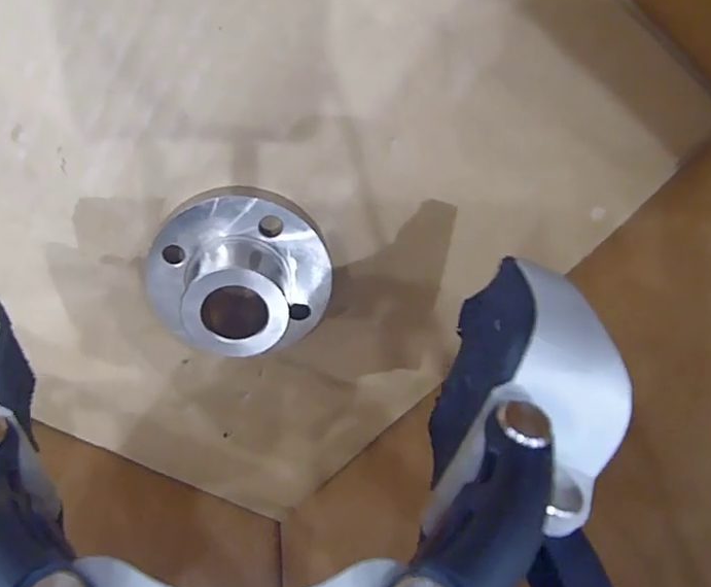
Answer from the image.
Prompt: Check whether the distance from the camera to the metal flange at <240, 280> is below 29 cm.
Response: Yes.

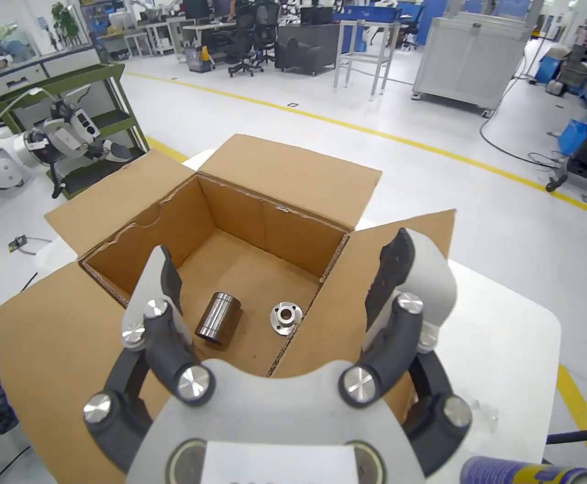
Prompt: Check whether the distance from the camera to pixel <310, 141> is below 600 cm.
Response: Yes.

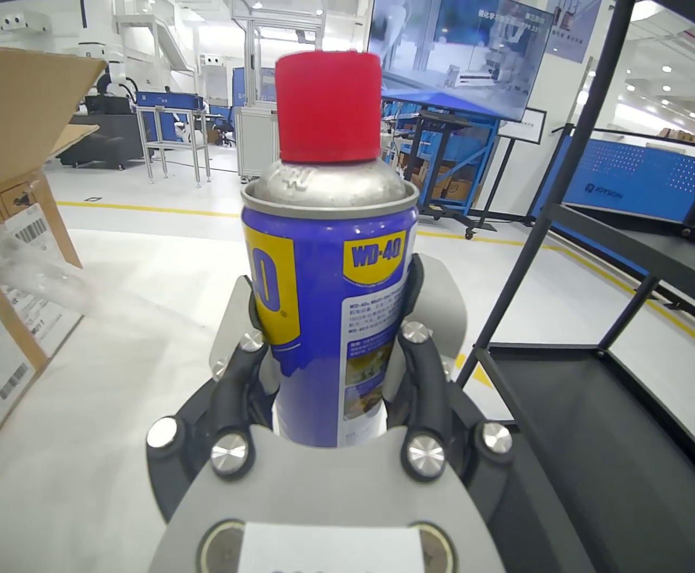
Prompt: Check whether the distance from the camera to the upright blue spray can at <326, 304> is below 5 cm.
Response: No.

